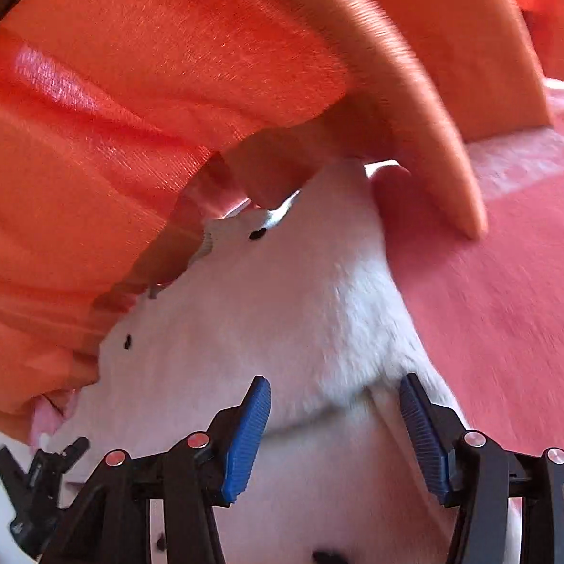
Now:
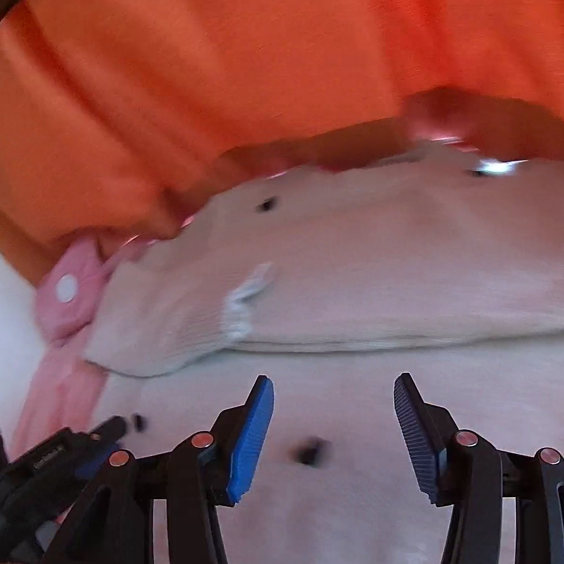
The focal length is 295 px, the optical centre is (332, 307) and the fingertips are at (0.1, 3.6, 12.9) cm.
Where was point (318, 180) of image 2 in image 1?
[148, 308]
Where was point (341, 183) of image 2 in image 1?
[157, 308]
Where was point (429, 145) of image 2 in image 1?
[218, 225]
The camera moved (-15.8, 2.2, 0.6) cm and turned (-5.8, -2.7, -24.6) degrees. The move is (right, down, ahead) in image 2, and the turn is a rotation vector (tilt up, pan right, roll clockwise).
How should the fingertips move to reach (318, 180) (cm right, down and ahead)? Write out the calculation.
Match in image 1: (148, 308)
Lens distortion: too large to triangulate
Depth: about 29.4 cm
Right of the camera: about -1.5 cm
Down from the camera: about -13.6 cm
Offset = (right, down, depth) - fingertips = (-1.5, -13.6, 29.4) - (0.1, 3.6, 12.9) = (-1.6, -17.2, 16.5) cm
Between the fingers? no
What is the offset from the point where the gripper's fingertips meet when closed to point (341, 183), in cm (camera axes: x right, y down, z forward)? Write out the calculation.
Match in image 1: (157, 308)
Lens distortion: too large to triangulate
Depth: about 27.5 cm
Right of the camera: about 0.9 cm
Down from the camera: about -12.4 cm
Offset = (right, down, depth) - fingertips = (0.9, -12.4, 27.5) - (0.1, 3.6, 12.9) = (0.8, -16.0, 14.6) cm
Between the fingers? no
